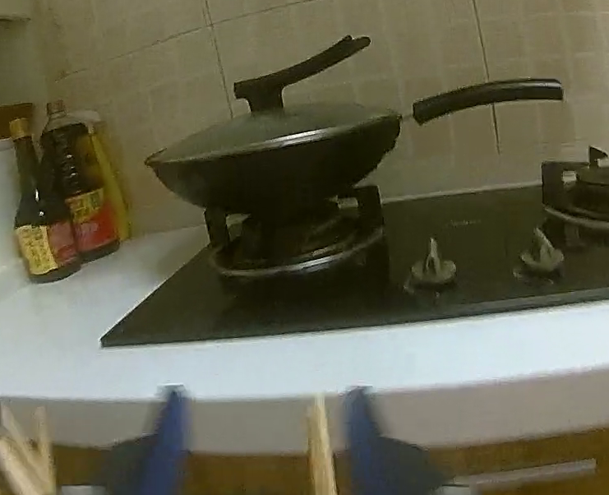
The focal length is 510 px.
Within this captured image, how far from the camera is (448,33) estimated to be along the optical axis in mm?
768

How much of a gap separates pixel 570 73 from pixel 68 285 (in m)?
0.891

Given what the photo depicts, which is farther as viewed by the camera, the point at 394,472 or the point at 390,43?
the point at 390,43

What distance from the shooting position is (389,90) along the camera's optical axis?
0.817 metres

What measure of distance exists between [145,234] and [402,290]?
2.149 ft

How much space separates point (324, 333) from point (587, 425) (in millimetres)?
216

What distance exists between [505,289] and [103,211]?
2.262 ft

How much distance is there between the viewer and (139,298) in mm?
581

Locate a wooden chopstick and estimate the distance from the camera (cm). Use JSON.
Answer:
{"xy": [323, 492], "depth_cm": 16.8}

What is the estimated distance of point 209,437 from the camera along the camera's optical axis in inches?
13.48

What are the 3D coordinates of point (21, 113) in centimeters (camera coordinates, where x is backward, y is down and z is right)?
(-85.0, -27.0, -54.4)

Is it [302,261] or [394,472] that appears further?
[302,261]

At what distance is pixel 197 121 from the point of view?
88.9 centimetres

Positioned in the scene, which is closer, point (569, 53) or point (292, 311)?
point (292, 311)

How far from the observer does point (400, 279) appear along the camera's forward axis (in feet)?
1.535

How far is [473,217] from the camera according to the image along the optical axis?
0.624 m

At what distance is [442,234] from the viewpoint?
0.578 meters

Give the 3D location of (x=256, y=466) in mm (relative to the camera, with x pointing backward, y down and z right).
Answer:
(-344, 160, -34)
